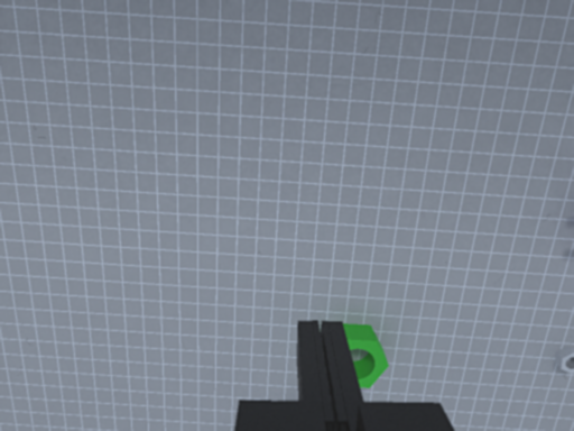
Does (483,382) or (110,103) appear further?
(483,382)

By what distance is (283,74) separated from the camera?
20.8 cm

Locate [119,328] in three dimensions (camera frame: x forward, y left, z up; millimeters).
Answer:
(254, 102, -69)

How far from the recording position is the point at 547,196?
0.737 ft

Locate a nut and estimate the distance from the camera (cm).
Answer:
(367,363), 25.0 cm

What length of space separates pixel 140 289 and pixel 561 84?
25.1cm

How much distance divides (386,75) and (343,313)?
0.136 m

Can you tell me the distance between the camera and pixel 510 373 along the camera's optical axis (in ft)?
0.849

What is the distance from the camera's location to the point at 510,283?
240 mm

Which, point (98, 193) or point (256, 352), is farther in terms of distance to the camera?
point (256, 352)

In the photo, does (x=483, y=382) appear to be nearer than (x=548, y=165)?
No

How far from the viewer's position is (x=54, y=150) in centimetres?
22.2

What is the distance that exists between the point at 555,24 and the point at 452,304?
15.5 cm

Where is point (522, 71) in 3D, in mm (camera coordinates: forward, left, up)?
(206, -117, 71)

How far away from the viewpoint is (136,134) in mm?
218

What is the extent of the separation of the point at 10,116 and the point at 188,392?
7.52 inches

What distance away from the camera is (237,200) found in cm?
22.8

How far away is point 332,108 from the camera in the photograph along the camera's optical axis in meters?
0.213
